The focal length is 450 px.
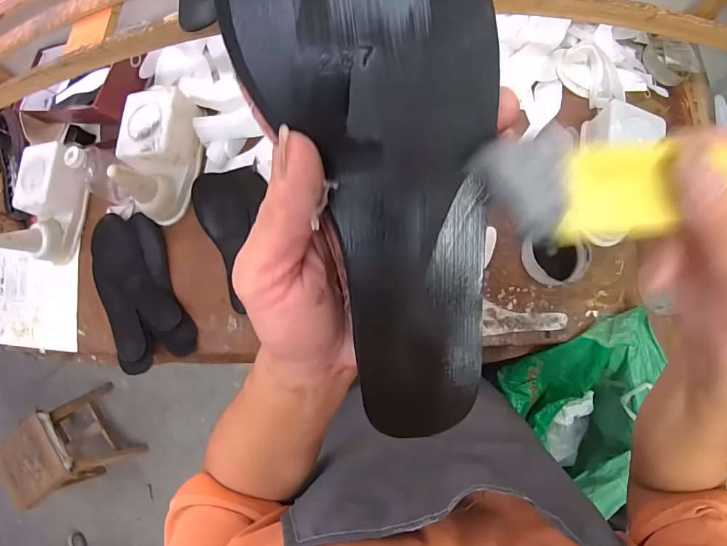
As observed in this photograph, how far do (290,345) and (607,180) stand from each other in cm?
13.6

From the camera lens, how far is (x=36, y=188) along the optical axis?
1.986ft

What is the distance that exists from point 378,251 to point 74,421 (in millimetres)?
1844

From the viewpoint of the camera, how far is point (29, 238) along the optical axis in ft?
1.969

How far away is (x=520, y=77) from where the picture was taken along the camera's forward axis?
0.646 m

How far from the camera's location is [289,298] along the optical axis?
166 mm

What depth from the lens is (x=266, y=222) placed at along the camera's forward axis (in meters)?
0.155

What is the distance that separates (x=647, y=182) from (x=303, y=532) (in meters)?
0.252

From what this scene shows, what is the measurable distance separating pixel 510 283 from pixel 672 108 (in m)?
0.487

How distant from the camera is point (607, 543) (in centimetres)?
21.7

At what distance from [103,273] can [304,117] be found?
2.122 ft

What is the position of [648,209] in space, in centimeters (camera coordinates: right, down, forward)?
(9.8, -2.3, 13.1)

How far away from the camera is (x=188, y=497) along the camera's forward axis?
301mm

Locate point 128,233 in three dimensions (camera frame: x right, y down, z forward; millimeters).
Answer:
(-392, -70, 673)

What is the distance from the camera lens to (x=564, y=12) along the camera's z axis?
1.157 ft

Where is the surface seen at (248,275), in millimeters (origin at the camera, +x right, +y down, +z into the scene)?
(-43, 1, 163)

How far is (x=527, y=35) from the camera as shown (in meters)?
0.611

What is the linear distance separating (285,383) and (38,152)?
0.715m
